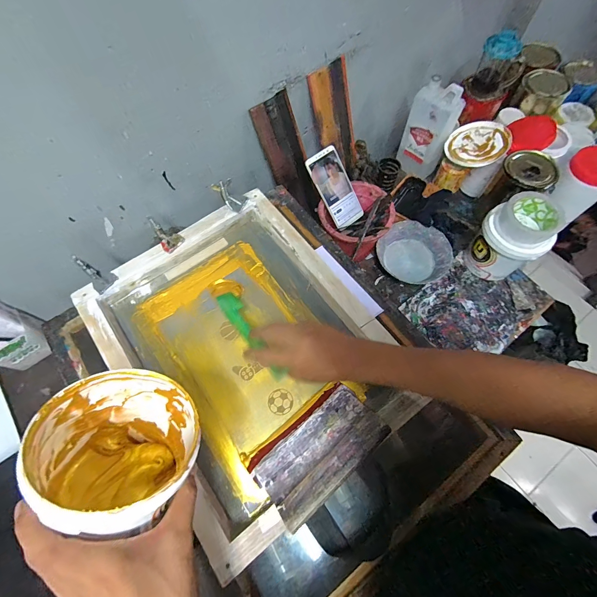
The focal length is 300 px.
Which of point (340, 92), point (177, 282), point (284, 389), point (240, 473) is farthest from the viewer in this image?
point (340, 92)

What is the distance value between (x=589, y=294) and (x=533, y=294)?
128.7 centimetres

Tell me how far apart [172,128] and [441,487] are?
0.72 metres

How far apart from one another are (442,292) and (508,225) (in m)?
0.18

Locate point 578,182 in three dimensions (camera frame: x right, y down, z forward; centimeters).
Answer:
(60.5, -25.1, 67.2)

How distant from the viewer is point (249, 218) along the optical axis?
0.58 meters

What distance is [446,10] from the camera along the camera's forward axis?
0.73 m

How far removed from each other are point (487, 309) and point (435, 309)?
11.3cm

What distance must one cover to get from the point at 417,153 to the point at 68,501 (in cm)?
91.0

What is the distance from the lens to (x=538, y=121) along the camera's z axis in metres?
0.69

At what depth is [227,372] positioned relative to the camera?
47.1 centimetres

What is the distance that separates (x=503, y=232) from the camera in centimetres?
59.6

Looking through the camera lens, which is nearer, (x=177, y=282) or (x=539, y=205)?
(x=177, y=282)

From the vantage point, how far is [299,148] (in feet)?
2.15

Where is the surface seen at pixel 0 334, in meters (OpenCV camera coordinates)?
(-0.549, 0.068, 0.550)

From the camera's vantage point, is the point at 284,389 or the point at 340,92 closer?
the point at 284,389

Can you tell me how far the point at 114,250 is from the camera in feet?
2.06

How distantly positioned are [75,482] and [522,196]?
805mm

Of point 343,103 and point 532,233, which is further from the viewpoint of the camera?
point 343,103

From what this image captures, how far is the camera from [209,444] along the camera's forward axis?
16.83 inches

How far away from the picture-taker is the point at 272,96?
23.58 inches

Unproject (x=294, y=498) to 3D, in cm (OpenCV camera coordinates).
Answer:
(-0.4, 23.2, 34.5)

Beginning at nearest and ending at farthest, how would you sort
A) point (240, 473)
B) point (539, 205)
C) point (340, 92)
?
point (240, 473)
point (539, 205)
point (340, 92)
